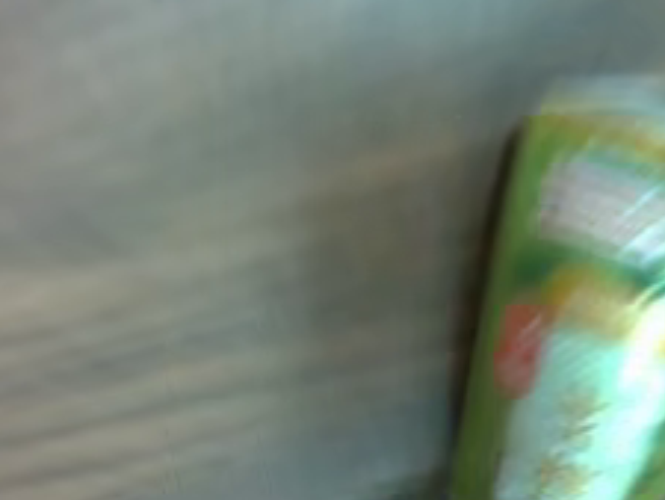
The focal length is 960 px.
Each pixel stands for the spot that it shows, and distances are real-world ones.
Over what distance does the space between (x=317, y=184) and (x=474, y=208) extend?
0.108ft

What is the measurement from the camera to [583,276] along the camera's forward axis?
0.490 feet

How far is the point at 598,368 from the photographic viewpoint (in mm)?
148

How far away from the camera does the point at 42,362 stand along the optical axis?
214 millimetres

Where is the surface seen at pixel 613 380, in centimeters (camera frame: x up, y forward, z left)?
(-2.1, 14.8, -4.5)

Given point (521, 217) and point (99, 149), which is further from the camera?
point (99, 149)

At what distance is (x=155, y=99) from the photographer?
20.4cm

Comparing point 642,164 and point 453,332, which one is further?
point 453,332

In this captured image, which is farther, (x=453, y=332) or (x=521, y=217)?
(x=453, y=332)

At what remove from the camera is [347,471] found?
0.699ft

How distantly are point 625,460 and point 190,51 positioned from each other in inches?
4.59

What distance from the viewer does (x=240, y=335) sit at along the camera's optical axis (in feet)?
0.690

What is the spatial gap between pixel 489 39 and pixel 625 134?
5.3 centimetres

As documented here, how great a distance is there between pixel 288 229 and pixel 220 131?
2.4 cm

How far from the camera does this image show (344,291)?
0.679ft

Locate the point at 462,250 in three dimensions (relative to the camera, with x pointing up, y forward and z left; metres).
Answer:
(0.000, 0.203, -0.028)

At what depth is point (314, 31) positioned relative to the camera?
0.199 meters

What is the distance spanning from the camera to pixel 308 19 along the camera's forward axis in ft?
0.652

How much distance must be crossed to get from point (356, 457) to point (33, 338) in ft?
0.232

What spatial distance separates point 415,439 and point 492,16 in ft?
0.301

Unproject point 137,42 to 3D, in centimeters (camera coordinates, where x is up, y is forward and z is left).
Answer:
(4.1, 20.2, 3.7)
